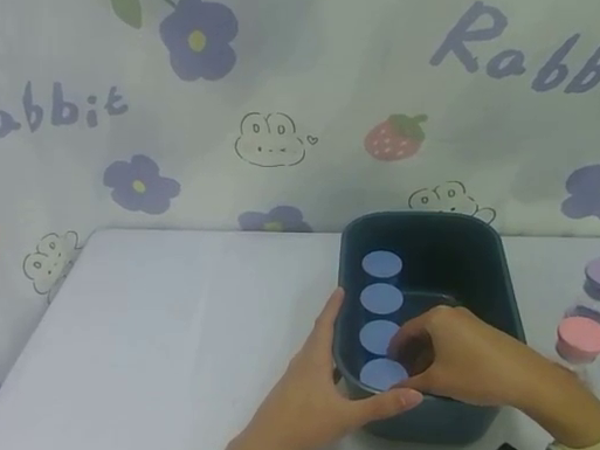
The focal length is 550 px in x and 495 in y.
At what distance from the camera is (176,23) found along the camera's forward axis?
0.587 m

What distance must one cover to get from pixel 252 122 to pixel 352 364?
347 millimetres

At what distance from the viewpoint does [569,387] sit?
1.296 feet

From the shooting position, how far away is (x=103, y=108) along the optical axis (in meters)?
0.667

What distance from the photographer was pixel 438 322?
1.487 ft

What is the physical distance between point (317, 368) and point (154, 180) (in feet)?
1.400

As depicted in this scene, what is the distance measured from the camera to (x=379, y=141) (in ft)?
2.220

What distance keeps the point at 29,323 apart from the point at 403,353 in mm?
490

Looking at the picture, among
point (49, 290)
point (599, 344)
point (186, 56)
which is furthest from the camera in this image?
point (49, 290)

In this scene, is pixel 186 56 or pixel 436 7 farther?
pixel 186 56

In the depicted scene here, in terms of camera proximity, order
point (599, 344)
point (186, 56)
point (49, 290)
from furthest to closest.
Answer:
point (49, 290) > point (186, 56) > point (599, 344)

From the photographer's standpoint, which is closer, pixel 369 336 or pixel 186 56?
pixel 369 336

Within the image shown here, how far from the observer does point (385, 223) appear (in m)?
0.585

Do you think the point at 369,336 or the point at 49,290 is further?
the point at 49,290

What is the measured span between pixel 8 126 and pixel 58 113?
0.064m

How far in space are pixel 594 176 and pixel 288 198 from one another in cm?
38.3

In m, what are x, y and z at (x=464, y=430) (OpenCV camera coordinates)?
(0.154, 0.215, 0.531)

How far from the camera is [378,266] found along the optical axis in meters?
0.607

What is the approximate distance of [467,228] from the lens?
580 millimetres

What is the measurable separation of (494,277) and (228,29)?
0.402 meters

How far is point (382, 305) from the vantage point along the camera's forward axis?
0.567 meters

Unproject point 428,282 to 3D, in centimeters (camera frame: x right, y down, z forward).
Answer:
(14.6, 7.3, 63.3)

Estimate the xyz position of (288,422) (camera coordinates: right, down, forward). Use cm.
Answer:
(-1.0, 17.5, 44.1)
